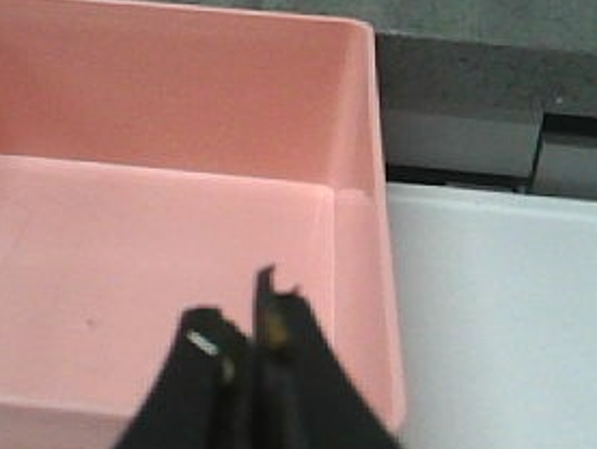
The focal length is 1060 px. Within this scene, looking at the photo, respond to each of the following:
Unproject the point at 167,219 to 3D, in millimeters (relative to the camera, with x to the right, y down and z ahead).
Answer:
(-70, -3, 564)

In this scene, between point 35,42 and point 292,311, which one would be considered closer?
point 292,311

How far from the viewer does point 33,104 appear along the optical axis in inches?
23.05

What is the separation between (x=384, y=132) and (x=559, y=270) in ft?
0.425

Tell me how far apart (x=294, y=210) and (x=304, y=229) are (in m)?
0.019

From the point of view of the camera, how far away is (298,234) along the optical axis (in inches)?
22.16

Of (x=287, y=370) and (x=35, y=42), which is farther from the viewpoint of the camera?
(x=35, y=42)

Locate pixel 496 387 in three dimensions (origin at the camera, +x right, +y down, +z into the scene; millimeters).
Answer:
(86, 70, 483)

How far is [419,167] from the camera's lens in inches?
25.12

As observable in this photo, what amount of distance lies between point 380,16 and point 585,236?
0.164 metres

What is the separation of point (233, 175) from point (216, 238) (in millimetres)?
64

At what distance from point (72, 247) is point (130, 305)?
0.055 meters

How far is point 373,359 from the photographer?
35.0 cm

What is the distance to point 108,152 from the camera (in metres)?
0.600

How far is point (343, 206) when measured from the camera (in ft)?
1.731

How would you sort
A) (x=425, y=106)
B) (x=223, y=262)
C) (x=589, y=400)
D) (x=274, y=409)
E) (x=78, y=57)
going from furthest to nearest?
(x=425, y=106) → (x=78, y=57) → (x=223, y=262) → (x=589, y=400) → (x=274, y=409)

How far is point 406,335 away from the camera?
0.508 meters

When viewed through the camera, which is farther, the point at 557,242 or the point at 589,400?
the point at 557,242

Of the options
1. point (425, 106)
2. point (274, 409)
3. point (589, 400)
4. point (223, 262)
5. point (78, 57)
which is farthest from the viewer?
point (425, 106)

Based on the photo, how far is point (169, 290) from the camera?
1.677ft

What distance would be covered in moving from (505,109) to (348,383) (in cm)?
52.4

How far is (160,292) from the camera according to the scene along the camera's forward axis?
0.509 meters

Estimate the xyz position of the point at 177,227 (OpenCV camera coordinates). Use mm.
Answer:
(-63, 2, 557)
